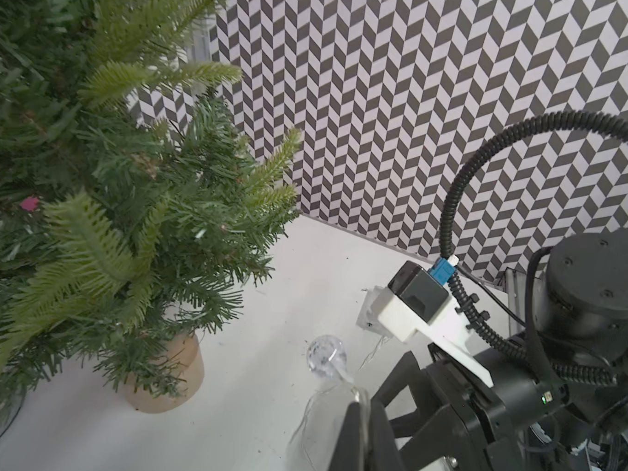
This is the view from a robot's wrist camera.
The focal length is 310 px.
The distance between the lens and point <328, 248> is 0.59 metres.
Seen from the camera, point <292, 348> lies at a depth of 0.42 metres.
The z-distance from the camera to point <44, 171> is 0.17 metres.
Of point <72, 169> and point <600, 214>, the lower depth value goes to point <72, 169>.
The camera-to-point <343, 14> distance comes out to 0.51 metres.
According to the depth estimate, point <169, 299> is 0.23 metres from the camera.
